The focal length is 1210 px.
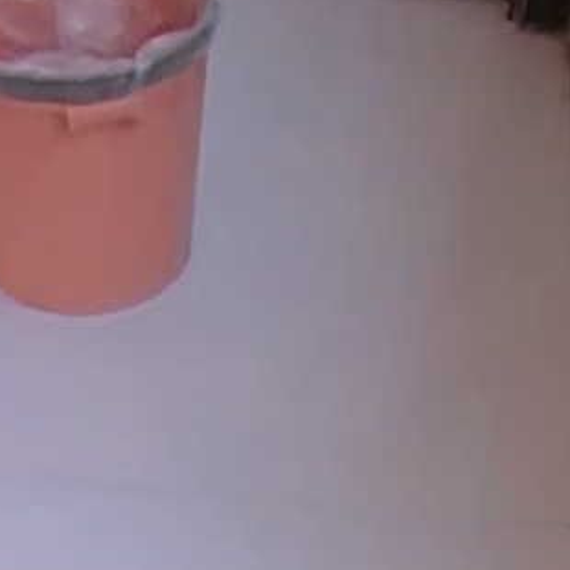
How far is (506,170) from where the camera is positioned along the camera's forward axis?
4.642 ft

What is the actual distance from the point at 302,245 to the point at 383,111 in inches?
11.50

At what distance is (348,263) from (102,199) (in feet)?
2.50

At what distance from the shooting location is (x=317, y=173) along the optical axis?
1.58 m

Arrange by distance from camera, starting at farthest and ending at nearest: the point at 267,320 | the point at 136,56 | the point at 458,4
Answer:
the point at 267,320 > the point at 458,4 > the point at 136,56

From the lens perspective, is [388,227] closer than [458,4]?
No

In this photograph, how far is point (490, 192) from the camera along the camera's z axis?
1452 mm

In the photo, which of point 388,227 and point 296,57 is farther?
point 388,227

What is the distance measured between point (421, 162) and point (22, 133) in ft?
2.30

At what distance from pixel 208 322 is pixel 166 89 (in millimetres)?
932

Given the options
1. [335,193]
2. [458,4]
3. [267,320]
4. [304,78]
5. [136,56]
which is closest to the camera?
[136,56]

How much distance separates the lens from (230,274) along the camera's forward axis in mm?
1758

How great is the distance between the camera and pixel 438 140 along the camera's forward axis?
1.44m

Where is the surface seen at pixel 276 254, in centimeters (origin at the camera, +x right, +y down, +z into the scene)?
(-1.1, -4.3, 169.4)

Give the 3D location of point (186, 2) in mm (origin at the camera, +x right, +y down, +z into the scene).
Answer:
(-75, -217, 939)

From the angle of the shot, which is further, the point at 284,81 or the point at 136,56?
the point at 284,81

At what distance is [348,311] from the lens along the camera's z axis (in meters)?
1.65

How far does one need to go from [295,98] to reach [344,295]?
1.043 ft

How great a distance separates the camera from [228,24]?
4.559ft

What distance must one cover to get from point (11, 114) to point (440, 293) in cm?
83.6

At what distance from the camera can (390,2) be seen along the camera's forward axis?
128.6cm

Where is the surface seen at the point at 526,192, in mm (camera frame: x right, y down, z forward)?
(284, -109, 1405)

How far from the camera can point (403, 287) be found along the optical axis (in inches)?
63.50
